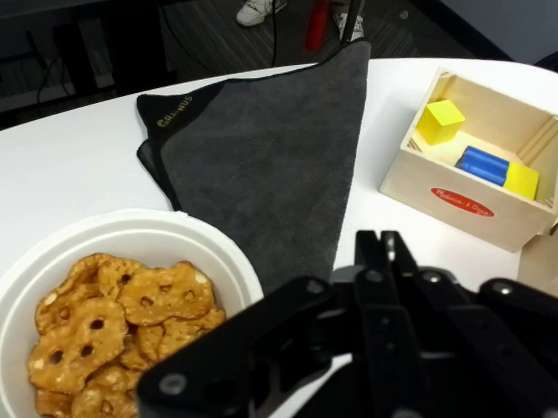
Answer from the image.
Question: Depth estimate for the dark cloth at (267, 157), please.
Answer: It's roughly 38.9 cm from the lens.

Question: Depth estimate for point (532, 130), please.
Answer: It's roughly 41.1 cm from the lens.

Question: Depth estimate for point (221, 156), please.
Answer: It's roughly 38.5 cm from the lens.

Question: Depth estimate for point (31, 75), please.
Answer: It's roughly 148.1 cm from the lens.

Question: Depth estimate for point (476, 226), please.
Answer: It's roughly 36.5 cm from the lens.

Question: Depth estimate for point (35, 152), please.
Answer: It's roughly 37.9 cm from the lens.

